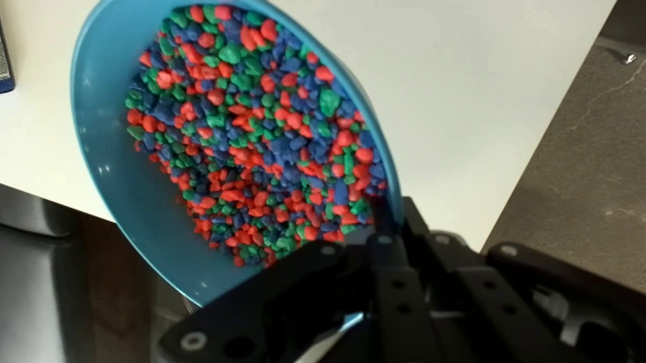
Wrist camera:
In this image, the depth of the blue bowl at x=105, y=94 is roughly 20 cm.
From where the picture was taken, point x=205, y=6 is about 17 cm away.
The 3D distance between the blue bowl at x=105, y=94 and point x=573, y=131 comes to 120 cm.
